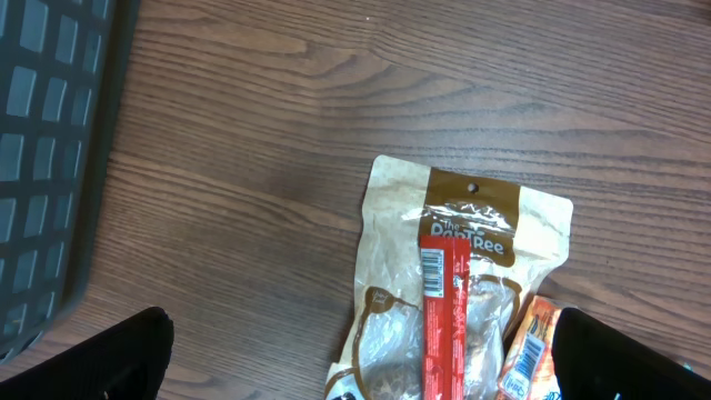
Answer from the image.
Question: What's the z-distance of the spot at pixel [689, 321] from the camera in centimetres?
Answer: 27.4 centimeters

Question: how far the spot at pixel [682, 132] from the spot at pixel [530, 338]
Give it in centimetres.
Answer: 19.0 centimeters

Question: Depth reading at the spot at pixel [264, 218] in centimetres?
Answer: 28.9 centimeters

